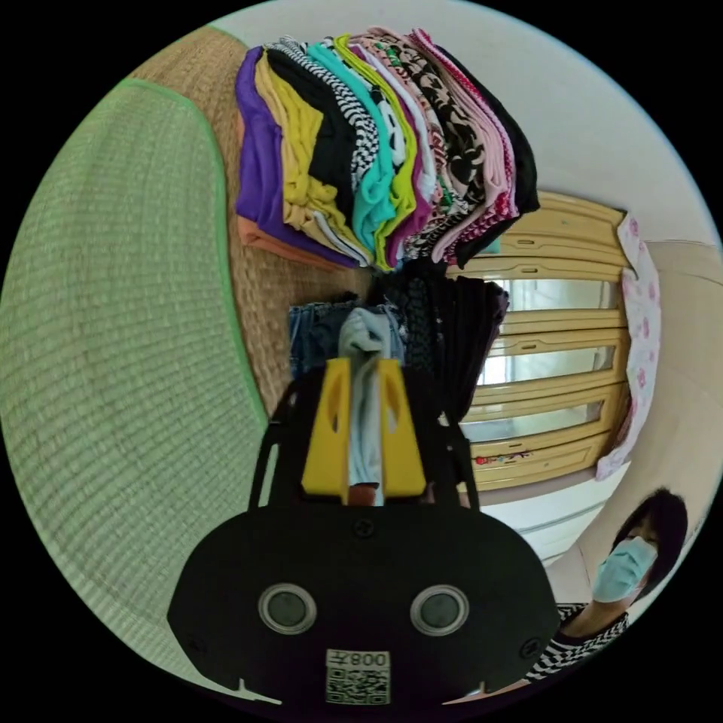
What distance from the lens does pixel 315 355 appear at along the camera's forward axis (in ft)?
1.070

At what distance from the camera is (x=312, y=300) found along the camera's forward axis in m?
0.450

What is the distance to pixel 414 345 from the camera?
68.7 cm

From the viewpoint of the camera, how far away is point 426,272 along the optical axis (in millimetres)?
667

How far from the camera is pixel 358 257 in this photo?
430 mm
